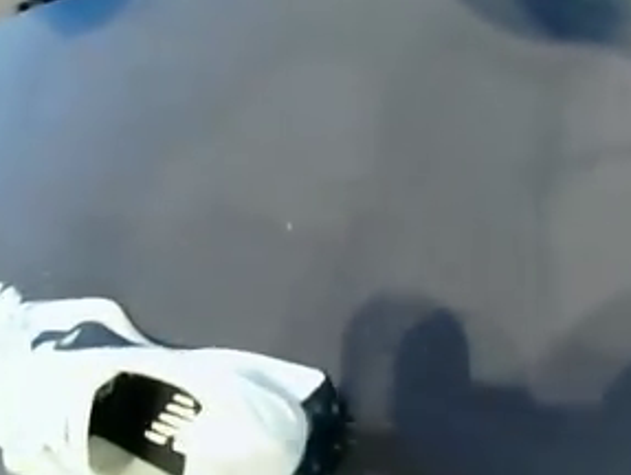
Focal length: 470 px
For the log: distance between pixel <111, 473> and the sneaker located at <148, 418>? Reply in plain English. Around 34 mm.
Pixel <212, 122> vs the sneaker located at <148, 418>: is the first one farther from the camera? Return a boolean. true
I want to know how far pixel <359, 179> is from the camera. Reply in plain English. Around 281 mm.
Out of pixel <262, 130> and pixel <111, 473>, which is closer in? Reply in plain English. Pixel <111, 473> is closer.
Which is the more faraway one, pixel <401, 361> or pixel <251, 168>? Reply in plain English. Pixel <251, 168> is farther.
I'm wondering how far pixel <401, 361> is from pixel <251, 168>. Reply in plain English. Around 155 mm.
